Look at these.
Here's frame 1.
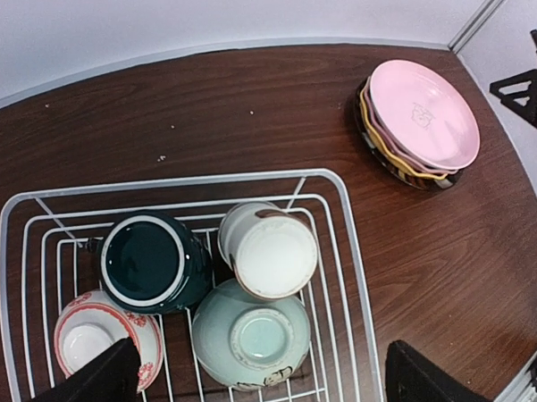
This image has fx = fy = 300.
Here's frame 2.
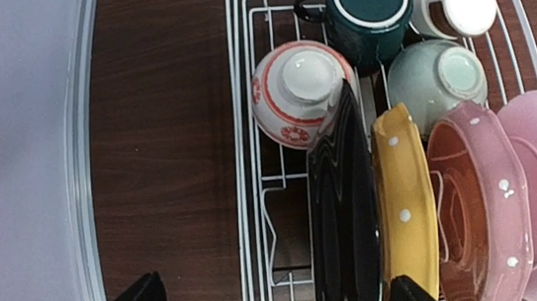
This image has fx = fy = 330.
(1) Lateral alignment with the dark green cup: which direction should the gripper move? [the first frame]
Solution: left
